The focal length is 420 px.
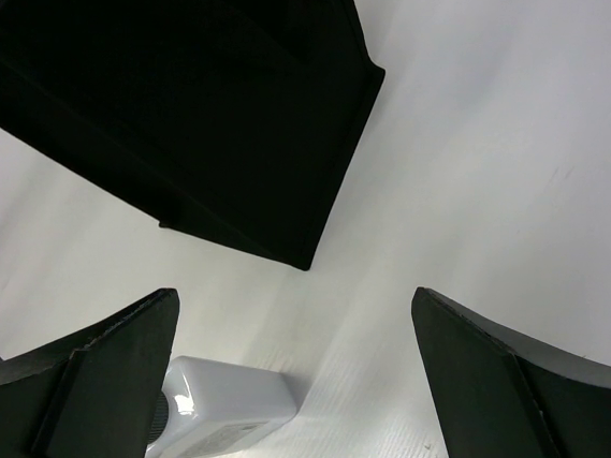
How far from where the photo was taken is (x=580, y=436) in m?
0.062

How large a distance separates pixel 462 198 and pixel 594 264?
0.396 ft

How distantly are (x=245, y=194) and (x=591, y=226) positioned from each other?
0.963 feet

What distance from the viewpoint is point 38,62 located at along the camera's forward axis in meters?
0.219

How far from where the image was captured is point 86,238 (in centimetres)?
55.7

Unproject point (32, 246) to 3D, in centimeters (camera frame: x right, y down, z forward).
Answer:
(-39.0, 2.4, 58.9)

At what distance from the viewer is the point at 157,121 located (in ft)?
0.898

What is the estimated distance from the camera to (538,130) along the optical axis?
404 mm

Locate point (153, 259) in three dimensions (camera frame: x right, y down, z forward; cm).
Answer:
(-18.5, 3.7, 50.6)

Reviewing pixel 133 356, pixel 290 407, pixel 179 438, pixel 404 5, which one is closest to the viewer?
pixel 133 356

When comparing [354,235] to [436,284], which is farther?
[354,235]

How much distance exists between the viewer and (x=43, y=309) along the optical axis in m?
0.538

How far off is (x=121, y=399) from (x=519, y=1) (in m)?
0.541

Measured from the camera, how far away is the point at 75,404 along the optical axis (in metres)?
0.080

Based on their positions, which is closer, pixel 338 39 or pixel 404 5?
pixel 338 39

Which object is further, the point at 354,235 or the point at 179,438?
the point at 354,235

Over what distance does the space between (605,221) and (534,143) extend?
94mm

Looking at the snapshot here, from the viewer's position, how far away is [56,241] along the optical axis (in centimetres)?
57.5

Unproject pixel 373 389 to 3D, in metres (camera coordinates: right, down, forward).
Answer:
(0.060, 0.143, 0.368)

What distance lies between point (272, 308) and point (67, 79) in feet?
0.903

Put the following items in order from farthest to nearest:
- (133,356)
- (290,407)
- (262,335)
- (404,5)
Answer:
1. (404,5)
2. (262,335)
3. (290,407)
4. (133,356)

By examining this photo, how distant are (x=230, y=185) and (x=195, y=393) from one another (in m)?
0.158

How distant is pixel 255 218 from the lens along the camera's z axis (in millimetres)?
365
